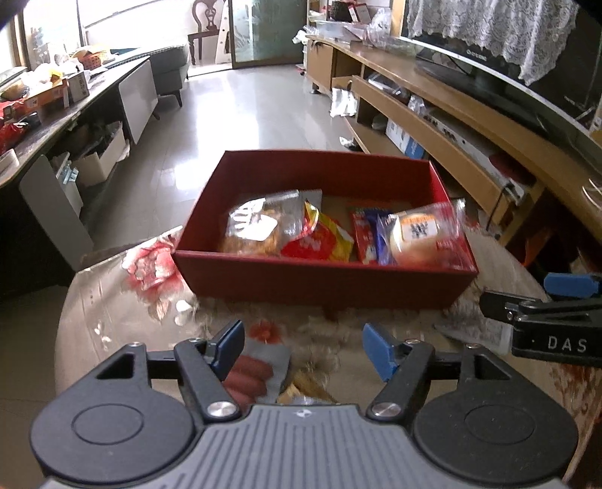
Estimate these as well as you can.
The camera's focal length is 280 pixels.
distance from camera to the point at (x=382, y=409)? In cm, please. about 6.0 centimetres
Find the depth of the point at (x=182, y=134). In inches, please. about 44.6 inches
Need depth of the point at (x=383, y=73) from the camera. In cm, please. about 57.1 centimetres
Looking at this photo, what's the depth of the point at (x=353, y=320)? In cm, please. about 26.9 centimetres
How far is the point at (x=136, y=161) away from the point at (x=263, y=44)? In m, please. about 1.916 metres
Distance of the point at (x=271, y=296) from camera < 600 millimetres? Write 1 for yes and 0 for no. 1
